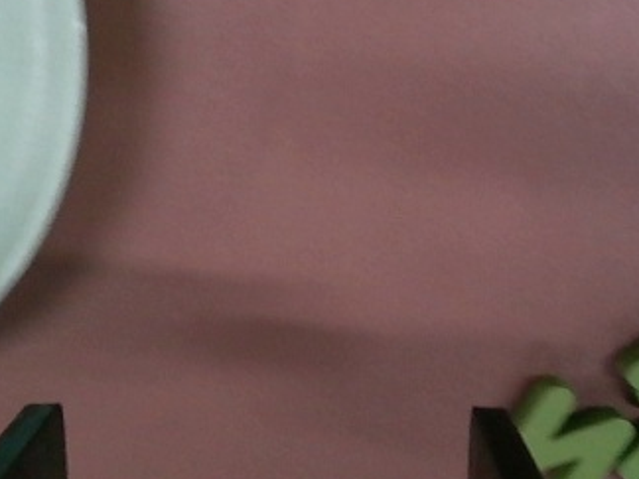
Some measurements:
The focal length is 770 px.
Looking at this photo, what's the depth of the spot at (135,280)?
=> 223 millimetres.
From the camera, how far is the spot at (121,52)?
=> 203 millimetres.
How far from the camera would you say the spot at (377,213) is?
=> 217 millimetres.
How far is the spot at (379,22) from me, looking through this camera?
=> 201 millimetres.
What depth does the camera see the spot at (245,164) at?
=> 213 millimetres.
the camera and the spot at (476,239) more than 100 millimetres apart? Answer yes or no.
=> Yes.
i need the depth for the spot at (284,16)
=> 201 millimetres.
